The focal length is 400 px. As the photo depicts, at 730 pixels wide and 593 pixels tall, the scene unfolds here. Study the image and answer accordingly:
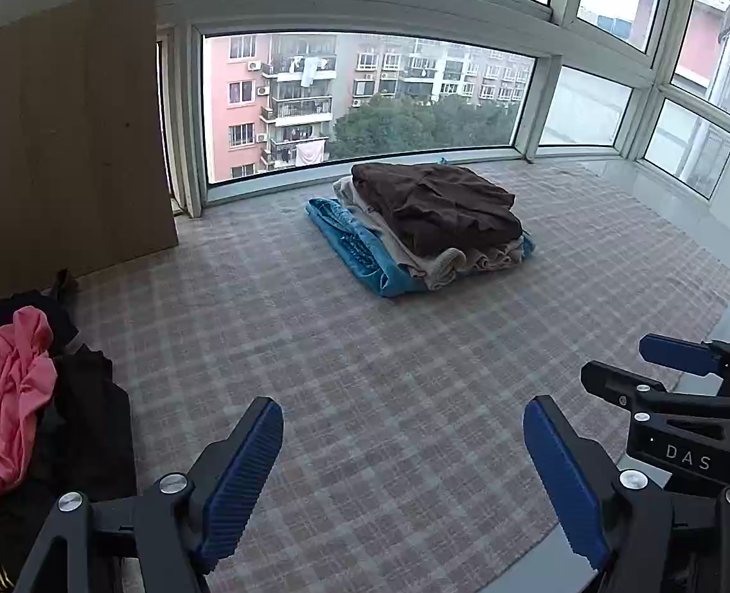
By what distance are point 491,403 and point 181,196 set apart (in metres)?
0.59

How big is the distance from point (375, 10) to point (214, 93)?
1.053ft

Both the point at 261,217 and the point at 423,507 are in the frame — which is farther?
the point at 261,217

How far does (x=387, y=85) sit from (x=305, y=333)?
573 millimetres

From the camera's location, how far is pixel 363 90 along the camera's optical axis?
73.3 centimetres

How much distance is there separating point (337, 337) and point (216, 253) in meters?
0.24

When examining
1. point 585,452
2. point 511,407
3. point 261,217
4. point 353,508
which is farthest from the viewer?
point 261,217

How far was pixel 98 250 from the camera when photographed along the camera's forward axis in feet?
1.59

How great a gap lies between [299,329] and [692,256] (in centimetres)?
100.4

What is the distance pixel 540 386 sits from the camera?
0.45 meters

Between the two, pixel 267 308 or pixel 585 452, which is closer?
pixel 585 452

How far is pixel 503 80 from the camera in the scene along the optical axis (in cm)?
88.7

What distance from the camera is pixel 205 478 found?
3.23 inches

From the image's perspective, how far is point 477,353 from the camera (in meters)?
0.48

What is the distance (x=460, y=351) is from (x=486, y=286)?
0.15 metres

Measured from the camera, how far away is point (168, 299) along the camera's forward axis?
47.9 cm

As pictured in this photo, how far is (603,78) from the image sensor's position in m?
1.04

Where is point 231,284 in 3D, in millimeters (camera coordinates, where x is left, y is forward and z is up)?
(183, 518, 15)

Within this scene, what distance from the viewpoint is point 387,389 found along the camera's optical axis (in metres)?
0.43

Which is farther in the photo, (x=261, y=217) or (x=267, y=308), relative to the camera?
(x=261, y=217)

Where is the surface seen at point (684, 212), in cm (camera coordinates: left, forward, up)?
(-110.0, 101.5, 29.4)

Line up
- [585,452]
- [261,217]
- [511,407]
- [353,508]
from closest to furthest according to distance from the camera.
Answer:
[585,452] < [353,508] < [511,407] < [261,217]

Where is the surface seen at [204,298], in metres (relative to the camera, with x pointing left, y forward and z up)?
(0.214, 0.493, -0.003)
